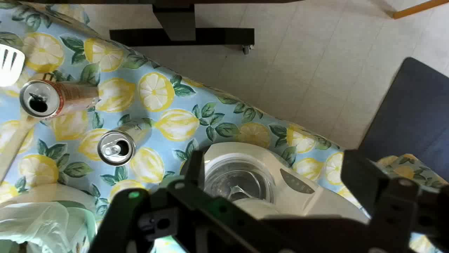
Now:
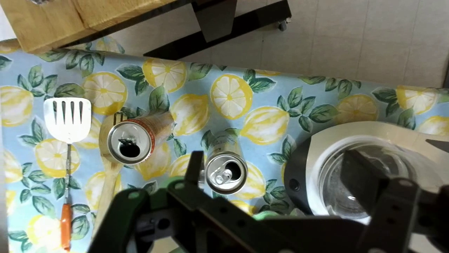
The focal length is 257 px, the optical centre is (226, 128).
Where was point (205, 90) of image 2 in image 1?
[134, 80]
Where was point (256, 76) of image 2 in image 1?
[181, 82]
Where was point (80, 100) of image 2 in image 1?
[15, 51]
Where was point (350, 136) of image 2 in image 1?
[239, 153]
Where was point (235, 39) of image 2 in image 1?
[202, 46]
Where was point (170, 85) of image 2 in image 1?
[105, 66]
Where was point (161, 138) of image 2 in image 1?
[74, 105]
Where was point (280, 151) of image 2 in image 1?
[184, 150]
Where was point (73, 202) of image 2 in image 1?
out of view
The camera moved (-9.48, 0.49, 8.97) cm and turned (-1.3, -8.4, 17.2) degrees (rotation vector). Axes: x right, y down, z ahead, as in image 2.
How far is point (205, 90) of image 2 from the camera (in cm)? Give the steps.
Same point in image 1: (134, 80)
Lens distortion: small
Without the rotation = (134, 80) rotated by (1.3, 8.4, -17.2) degrees = (164, 99)
Disparity in x = 164 - 205 = -41 px
Pixels from centre = 164 - 226 = -62 px
Depth = (focal length * move right - pixels from centre * move ahead) / disparity = (257 * (-9.48) - (-62) * 8.97) / (-41) = (-2436.36 - (-556.14)) / (-41) = -1880.22 / (-41) = 45.9 cm
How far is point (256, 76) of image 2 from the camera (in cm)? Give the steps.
Same point in image 1: (181, 82)
Lens distortion: small
Without the rotation = (181, 82) rotated by (1.3, 8.4, -17.2) degrees = (206, 87)
Disparity in x = 206 - 256 = -50 px
Pixels from centre = 206 - 226 = -20 px
Depth = (focal length * move right - pixels from centre * move ahead) / disparity = (257 * (-9.48) - (-20) * 8.97) / (-50) = (-2436.36 - (-179.4)) / (-50) = -2256.96 / (-50) = 45.1 cm
